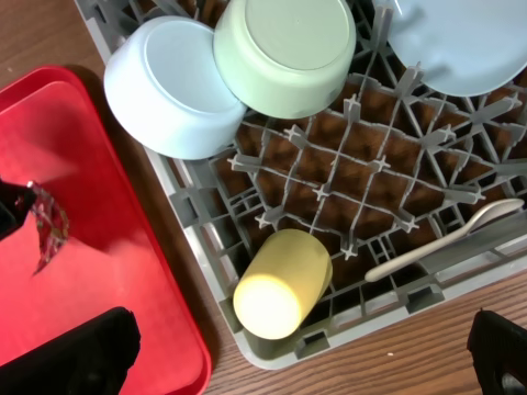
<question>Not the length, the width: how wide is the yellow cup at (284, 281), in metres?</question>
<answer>0.061 metres</answer>
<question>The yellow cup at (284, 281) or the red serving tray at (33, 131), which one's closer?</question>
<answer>the yellow cup</answer>
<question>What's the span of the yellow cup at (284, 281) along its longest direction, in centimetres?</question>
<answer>9.8 centimetres</answer>
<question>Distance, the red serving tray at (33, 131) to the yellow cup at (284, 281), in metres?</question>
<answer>0.359 metres</answer>
